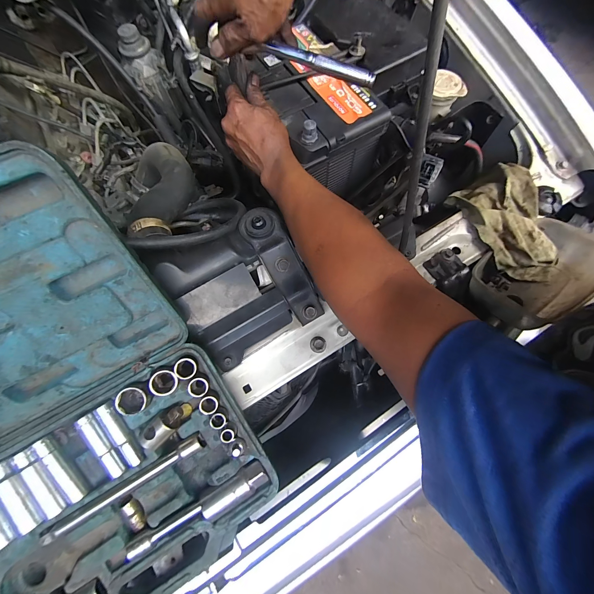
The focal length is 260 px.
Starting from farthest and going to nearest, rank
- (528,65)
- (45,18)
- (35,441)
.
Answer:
(45,18), (528,65), (35,441)

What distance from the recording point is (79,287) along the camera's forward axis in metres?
0.216

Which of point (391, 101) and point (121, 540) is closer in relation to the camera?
point (121, 540)

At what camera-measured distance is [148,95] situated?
0.581 meters

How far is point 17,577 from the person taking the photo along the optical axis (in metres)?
0.230

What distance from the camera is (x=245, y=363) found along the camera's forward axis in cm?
29.2

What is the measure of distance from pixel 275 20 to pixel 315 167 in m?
0.163

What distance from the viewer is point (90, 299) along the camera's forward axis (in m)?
0.208

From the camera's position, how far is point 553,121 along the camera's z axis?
1.205 feet

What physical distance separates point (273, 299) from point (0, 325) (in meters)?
0.226

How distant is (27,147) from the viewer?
158mm

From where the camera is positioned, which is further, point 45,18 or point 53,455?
point 45,18

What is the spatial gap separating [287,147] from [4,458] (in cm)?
42.8

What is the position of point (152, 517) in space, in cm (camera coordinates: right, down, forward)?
(-13.6, 20.7, 24.4)

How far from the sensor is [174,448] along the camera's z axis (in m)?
0.250

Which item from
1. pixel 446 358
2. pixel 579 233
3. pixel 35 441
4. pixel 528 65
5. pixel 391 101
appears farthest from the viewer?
pixel 391 101

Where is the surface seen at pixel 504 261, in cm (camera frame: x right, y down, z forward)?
(26.9, -4.5, 33.7)

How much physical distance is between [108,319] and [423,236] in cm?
35.3

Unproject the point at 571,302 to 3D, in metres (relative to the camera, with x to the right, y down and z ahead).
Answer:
(0.334, 0.006, 0.316)

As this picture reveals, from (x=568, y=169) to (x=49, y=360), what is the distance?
65.4 centimetres

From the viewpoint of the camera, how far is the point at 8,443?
0.225 metres

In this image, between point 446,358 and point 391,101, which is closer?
point 446,358

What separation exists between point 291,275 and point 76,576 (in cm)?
34.0
